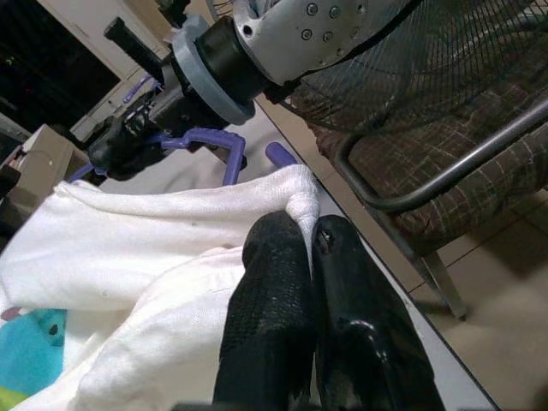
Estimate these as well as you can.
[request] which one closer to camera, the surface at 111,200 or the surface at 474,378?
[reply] The surface at 474,378
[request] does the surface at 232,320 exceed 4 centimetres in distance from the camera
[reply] Yes
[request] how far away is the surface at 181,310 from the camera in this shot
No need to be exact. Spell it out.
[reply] Eleven centimetres
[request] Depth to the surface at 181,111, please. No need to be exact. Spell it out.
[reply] Twenty centimetres
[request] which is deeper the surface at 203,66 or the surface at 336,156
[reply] The surface at 336,156
